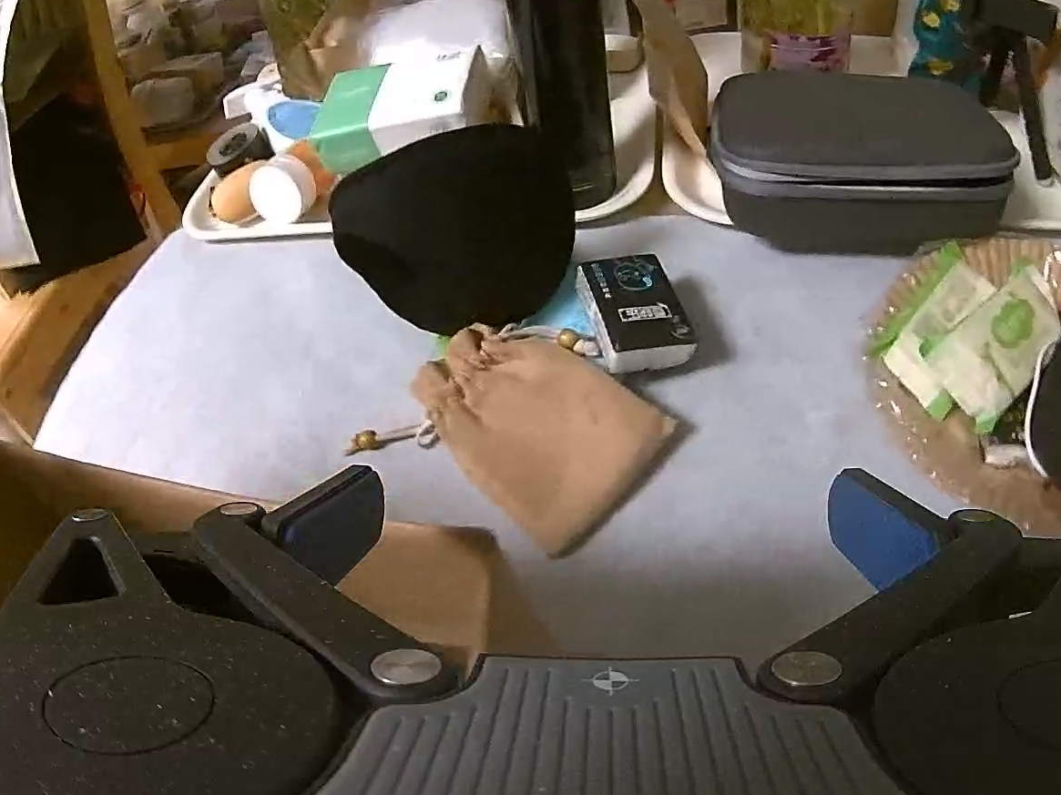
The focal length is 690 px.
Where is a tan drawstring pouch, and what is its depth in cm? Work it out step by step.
Position in the image: (550, 426)
Edges: (456, 337), (625, 502)
Size in the image = √((625 - 456)² + (502 - 337)²) = 236 px
Real size ≈ 13.1 cm
Distance from the camera = focal length × real size / size in the image = 690 × 13.1 / 236 = 38.3 cm
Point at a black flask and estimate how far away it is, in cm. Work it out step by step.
Position in the image: (559, 40)
Edges: (512, 47), (604, 43)
Size in the image = √((604 - 512)² + (47 - 43)²) = 92 px
Real size ≈ 6.0 cm
Distance from the camera = focal length × real size / size in the image = 690 × 6.0 / 92 = 45.0 cm
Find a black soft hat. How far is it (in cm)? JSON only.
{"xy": [455, 222], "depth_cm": 36.3}
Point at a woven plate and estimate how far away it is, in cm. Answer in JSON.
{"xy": [920, 449], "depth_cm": 33.7}
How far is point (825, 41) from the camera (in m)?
0.54
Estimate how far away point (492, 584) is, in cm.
15.8
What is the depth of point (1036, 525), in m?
0.29
